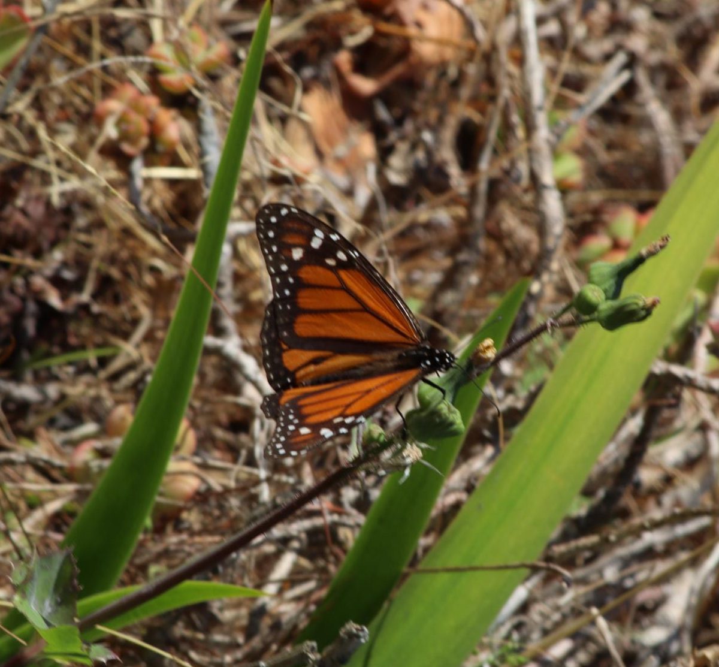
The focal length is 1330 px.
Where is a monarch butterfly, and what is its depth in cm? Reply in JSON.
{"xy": [331, 332], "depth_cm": 46.0}
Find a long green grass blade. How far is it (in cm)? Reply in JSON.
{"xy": [400, 511], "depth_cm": 45.4}
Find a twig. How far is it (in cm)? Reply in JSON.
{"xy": [224, 546], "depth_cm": 39.0}
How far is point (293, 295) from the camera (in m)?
0.459
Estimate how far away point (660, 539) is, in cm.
60.6
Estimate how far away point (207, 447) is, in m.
0.654
